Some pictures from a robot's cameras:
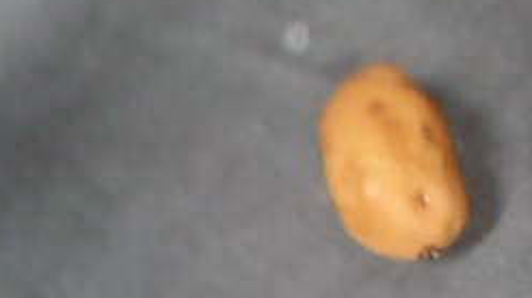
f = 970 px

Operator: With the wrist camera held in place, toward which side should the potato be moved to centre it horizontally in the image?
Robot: left
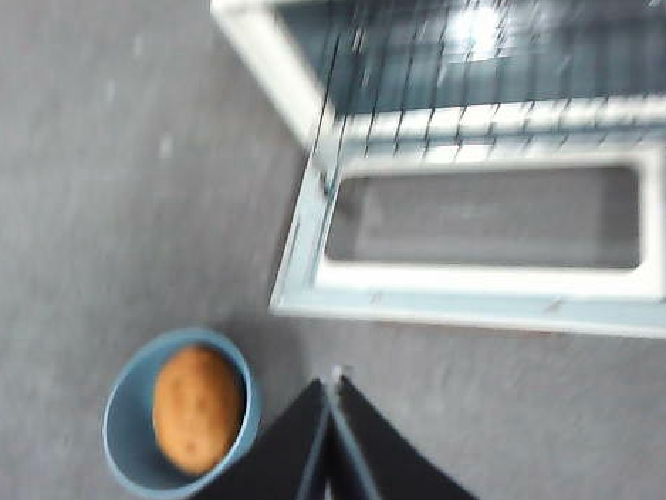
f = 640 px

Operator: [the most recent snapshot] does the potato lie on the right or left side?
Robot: left
